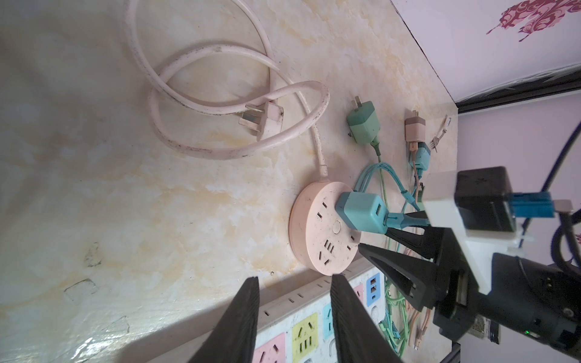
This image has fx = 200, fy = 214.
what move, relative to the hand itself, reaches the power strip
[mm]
3 mm to the right, 129 mm down, 46 mm forward
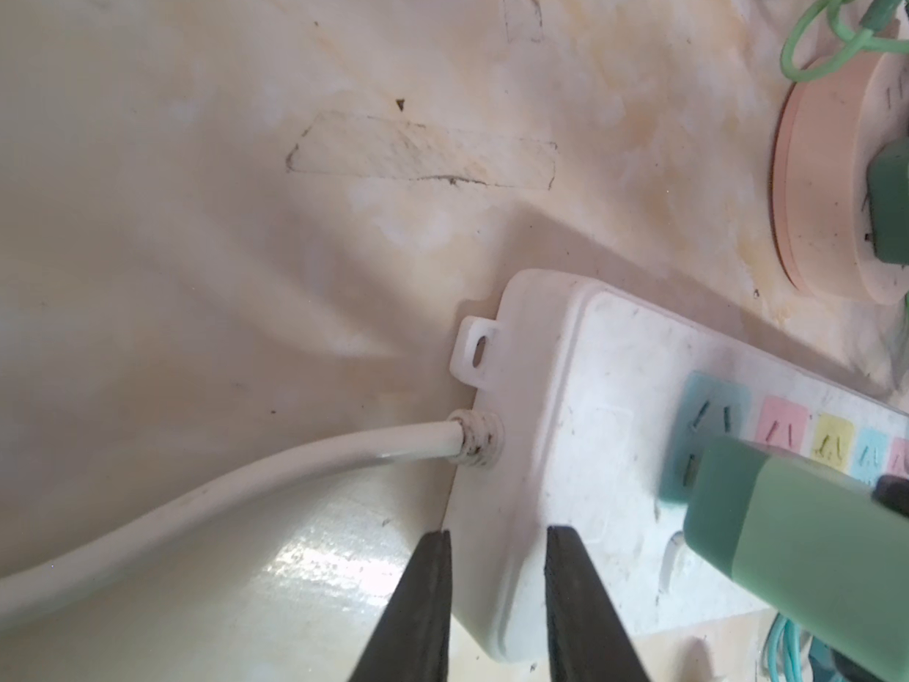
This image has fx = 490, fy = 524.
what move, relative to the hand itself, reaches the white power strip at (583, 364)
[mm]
20 mm to the right, 26 mm up, 25 mm forward
